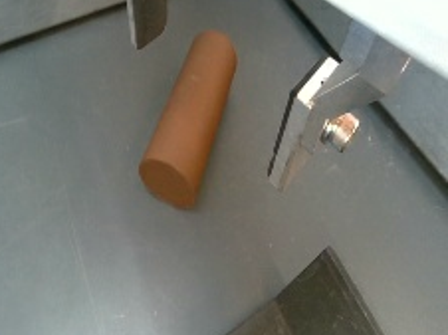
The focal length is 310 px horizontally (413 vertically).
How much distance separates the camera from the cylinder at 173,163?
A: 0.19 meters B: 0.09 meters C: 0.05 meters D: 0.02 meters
A: 0.19 meters
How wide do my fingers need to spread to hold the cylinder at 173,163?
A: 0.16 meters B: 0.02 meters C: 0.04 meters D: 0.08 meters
C: 0.04 meters
